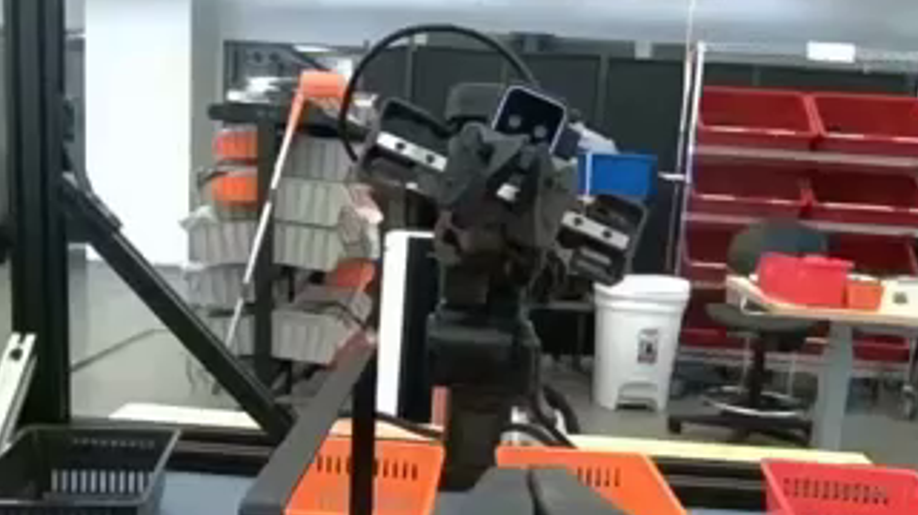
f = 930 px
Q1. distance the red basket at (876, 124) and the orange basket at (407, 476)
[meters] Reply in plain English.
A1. Just about 4.27 meters.

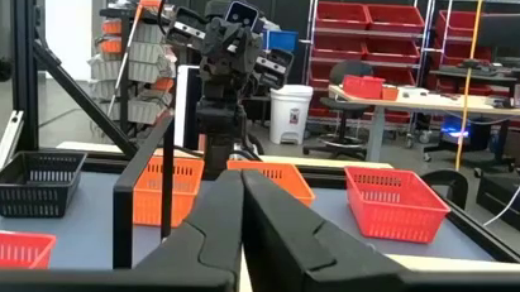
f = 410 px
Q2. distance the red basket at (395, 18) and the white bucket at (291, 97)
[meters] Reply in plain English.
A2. Just about 1.40 meters.

